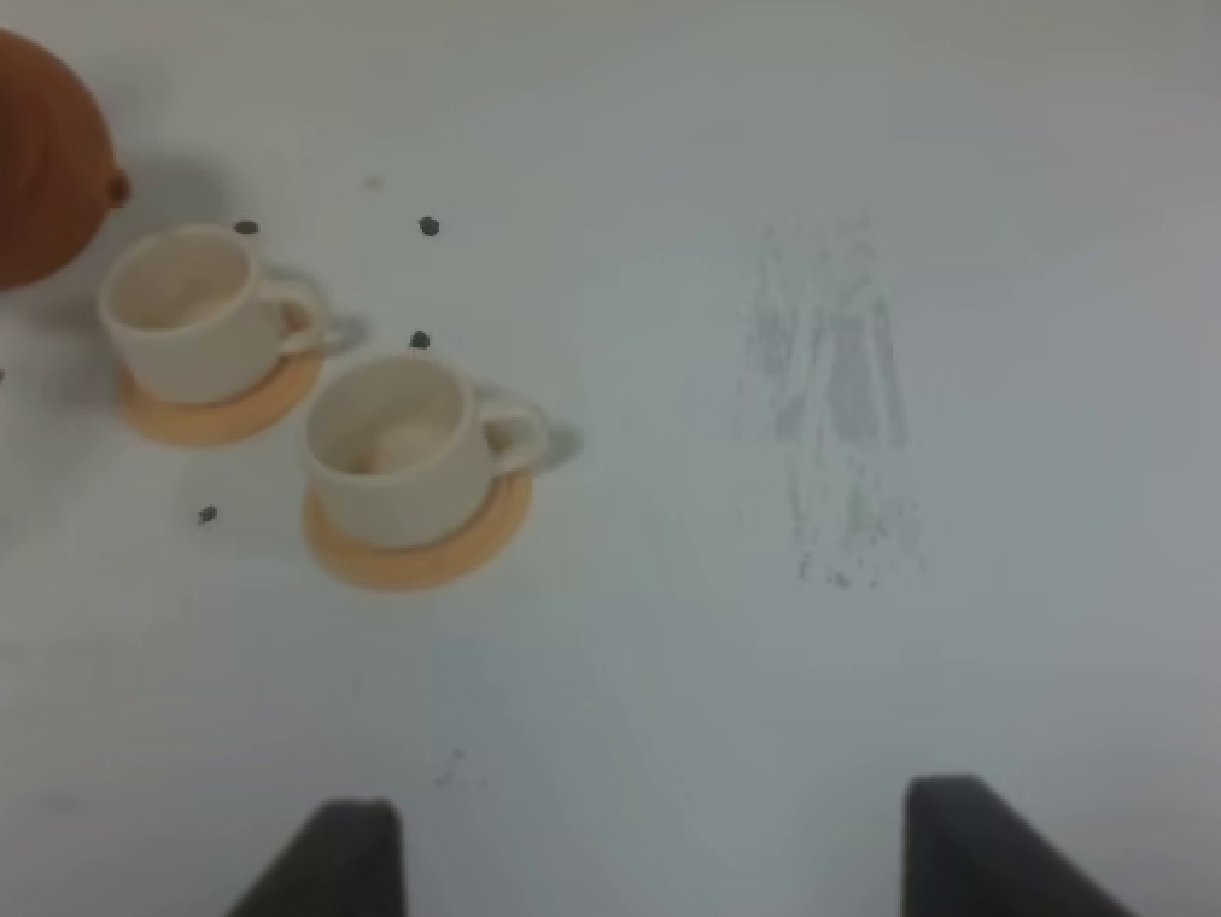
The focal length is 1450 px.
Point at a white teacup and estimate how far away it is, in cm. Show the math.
Position in the image: (425, 488)
Edges: (328, 514), (472, 386)
Apparent size = √((472 - 328)² + (514 - 386)²) = 193 px
True size ≈ 5.8 cm
Distance from the camera = focal length · true size / apparent size = 1450 · 5.8 / 193 = 43.6 cm
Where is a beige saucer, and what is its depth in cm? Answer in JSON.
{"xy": [421, 568], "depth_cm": 44.7}
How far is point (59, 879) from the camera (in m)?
0.397
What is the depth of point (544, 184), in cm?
56.8
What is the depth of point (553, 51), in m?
0.626
